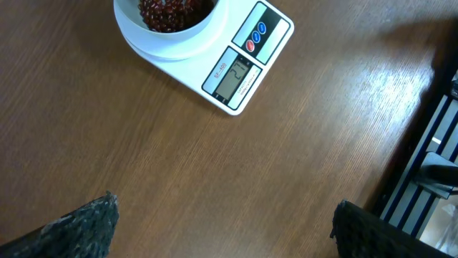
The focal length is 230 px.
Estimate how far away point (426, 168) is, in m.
0.30
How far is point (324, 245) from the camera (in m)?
0.32
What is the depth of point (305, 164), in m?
0.32
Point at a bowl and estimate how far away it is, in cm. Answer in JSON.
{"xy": [187, 32], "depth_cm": 24.9}
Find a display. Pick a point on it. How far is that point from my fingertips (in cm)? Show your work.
Where the fingertips would meet: at (227, 211), depth ≈ 9.5 cm
Display: at (239, 69), depth ≈ 30.8 cm
Forward = object depth − fingertip depth = 30.8 − 9.5 = 21.3 cm
Right of the fingertips ≈ 1.4 cm
Down from the fingertips ≈ -11.4 cm
Total distance = √(forward² + right² + down²) = √(21.3² + 1.4² + (-11.4)²) = 24.2 cm
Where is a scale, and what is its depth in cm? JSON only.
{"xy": [220, 61], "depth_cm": 30.4}
